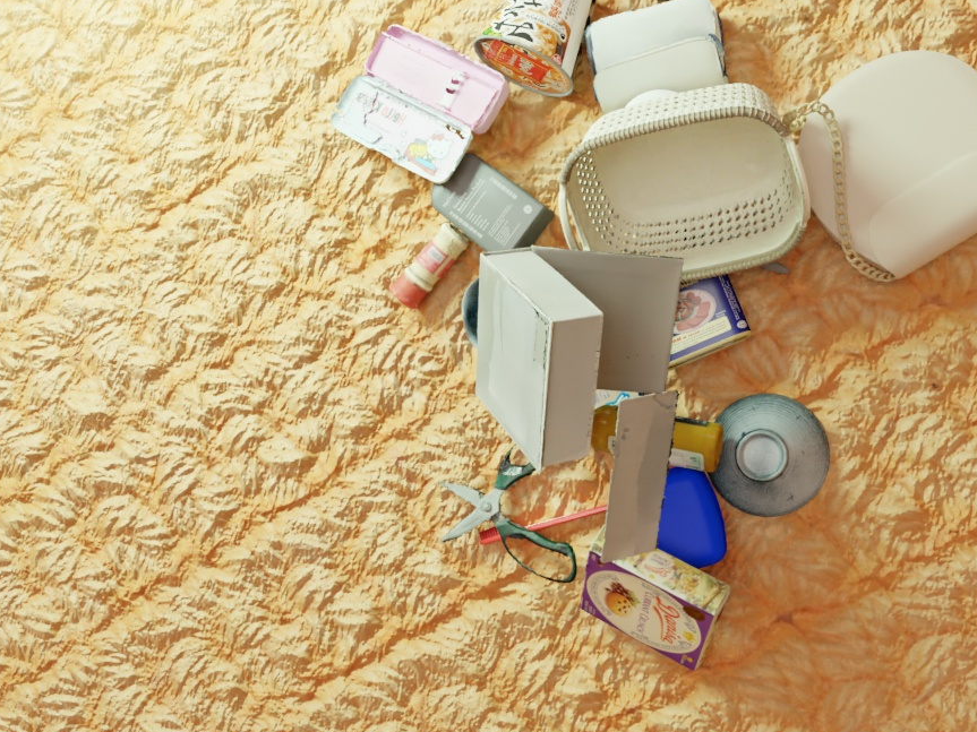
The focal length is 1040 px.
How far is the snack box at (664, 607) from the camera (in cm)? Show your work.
Endpoints: (585, 564), (712, 625)
Actual span ≈ 15.0 cm
Apparent span = √((712 - 585)² + (625 - 564)²) = 141 px
Depth = focal length · actual span / apparent span = 1040 · 15.0 / 141 = 110.6 cm
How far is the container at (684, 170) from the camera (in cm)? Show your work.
Endpoints: (559, 188), (807, 188)
Actual span ≈ 25.8 cm
Apparent span = 807 - 559 = 248 px
Depth = focal length · actual span / apparent span = 1040 · 25.8 / 248 = 108.2 cm
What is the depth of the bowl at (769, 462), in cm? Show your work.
Endpoints: (767, 393), (767, 516)
Actual span ≈ 13.3 cm
Apparent span = 516 - 393 = 123 px
Depth = focal length · actual span / apparent span = 1040 · 13.3 / 123 = 112.5 cm
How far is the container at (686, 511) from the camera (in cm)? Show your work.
Endpoints: (692, 469), (692, 565)
Actual span ≈ 10.5 cm
Apparent span = 565 - 469 = 96 px
Depth = focal length · actual span / apparent span = 1040 · 10.5 / 96 = 113.8 cm
